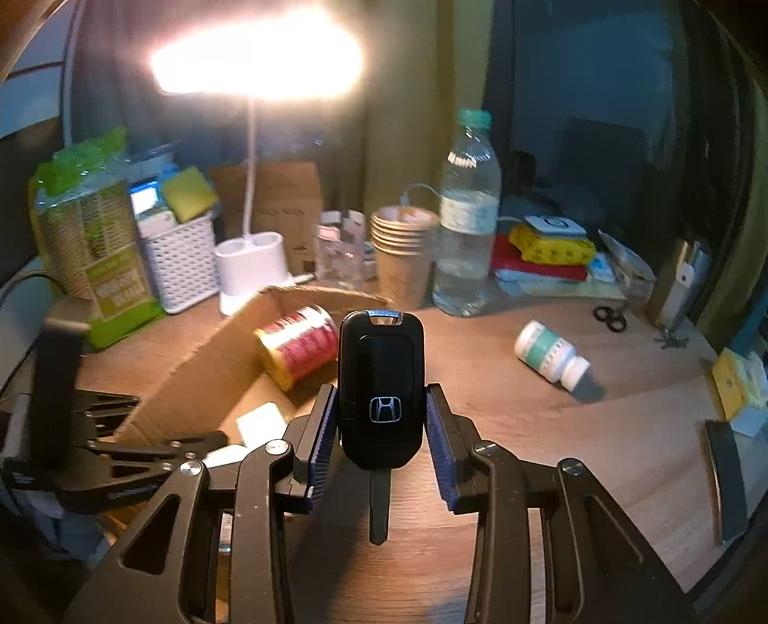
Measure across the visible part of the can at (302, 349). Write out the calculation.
Actual span ≈ 5.0 cm
Edges: (285, 316), (313, 371)
Apparent span = √((313 - 285)² + (371 - 316)²) = 62 px
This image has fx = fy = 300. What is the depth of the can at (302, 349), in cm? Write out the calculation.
Distance from the camera = focal length · actual span / apparent span = 300 · 5.0 / 62 = 24.2 cm
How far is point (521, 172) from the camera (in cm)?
49.9
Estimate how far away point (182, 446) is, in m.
0.153
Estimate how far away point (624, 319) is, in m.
0.326
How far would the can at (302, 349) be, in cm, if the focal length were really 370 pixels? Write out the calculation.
Distance from the camera = focal length · actual span / apparent span = 370 · 5.0 / 62 = 29.8 cm
